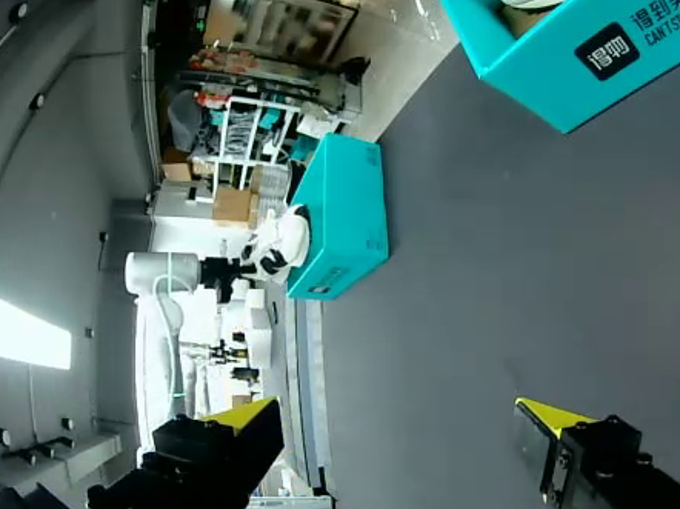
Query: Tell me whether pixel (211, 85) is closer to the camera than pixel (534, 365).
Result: nope
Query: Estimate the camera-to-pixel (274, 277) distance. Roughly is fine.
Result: Close to 0.8 m.
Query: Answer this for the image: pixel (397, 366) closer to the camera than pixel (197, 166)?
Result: yep
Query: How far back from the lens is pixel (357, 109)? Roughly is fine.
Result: I'd estimate 3.2 m.
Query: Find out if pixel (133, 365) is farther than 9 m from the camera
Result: nope
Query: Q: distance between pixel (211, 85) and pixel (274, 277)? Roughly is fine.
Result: 3.0 m or so.
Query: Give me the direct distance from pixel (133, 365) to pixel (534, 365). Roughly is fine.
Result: Close to 5.2 m.
